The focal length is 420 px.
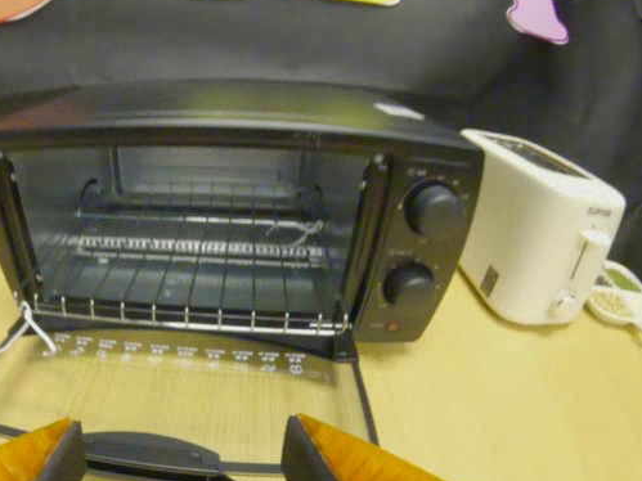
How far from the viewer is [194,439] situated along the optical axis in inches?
9.06

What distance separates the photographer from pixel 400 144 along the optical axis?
238mm

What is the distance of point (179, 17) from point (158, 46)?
0.207 ft

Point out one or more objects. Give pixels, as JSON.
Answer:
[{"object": "small white dish", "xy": [625, 297]}]

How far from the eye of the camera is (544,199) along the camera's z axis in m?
0.328

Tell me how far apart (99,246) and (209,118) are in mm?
209

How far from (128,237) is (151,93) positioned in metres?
0.158

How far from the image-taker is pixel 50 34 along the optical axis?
47.7 centimetres

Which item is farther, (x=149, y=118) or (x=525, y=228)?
(x=525, y=228)

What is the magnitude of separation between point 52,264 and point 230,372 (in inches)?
7.13

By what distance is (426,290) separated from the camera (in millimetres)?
281

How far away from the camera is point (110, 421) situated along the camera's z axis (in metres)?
0.229

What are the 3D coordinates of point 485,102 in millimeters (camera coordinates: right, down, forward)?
(304, -271, 659)

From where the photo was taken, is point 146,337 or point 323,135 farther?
point 146,337

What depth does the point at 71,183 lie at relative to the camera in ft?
1.086

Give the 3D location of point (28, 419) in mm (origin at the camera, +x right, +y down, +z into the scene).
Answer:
(-189, 141, 209)

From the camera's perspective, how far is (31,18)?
45.7cm

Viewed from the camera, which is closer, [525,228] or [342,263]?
[342,263]
